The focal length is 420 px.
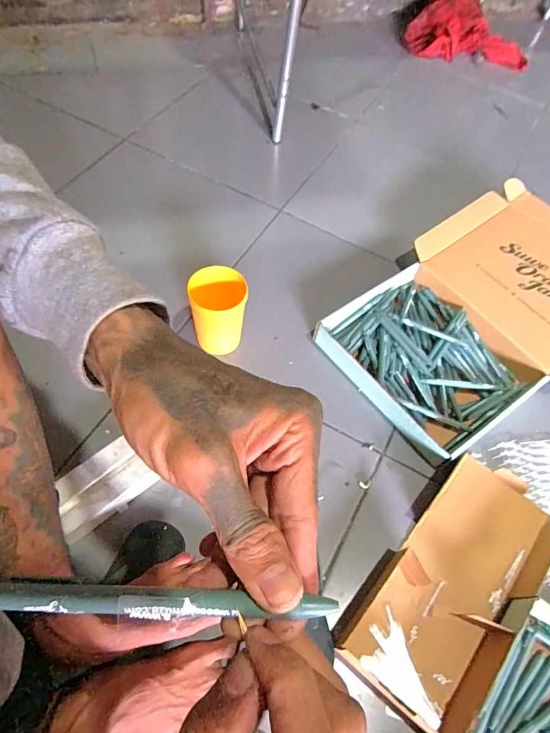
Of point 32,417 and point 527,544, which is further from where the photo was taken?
point 527,544

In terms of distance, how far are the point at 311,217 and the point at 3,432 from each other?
2.499 ft

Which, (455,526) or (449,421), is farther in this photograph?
(449,421)

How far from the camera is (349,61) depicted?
126.0cm

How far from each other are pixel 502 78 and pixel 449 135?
0.264 meters

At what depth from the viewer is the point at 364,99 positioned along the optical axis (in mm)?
1164

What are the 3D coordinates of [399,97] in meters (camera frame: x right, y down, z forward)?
(0.317, -0.672, 1.177)

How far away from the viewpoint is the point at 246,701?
0.132 meters

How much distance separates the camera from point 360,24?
4.385ft

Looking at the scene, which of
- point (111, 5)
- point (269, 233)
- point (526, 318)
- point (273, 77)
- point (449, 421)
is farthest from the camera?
point (111, 5)

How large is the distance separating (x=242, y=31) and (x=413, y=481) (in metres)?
1.322

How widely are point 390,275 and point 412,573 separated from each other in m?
0.511

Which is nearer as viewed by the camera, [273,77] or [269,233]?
[269,233]

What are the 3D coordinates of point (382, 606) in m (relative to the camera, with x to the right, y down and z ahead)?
(0.144, 0.324, 0.522)

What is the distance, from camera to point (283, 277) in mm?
835

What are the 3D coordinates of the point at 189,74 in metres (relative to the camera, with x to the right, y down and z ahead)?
(-0.216, -0.714, 1.147)

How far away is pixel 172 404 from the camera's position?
158 millimetres

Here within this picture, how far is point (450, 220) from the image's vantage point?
2.751ft

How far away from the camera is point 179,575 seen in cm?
49.3

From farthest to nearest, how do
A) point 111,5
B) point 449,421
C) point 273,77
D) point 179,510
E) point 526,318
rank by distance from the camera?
point 111,5 > point 273,77 > point 526,318 > point 449,421 > point 179,510

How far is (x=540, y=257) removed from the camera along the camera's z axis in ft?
2.621

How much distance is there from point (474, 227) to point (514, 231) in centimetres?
7.3

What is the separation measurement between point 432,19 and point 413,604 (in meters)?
1.440
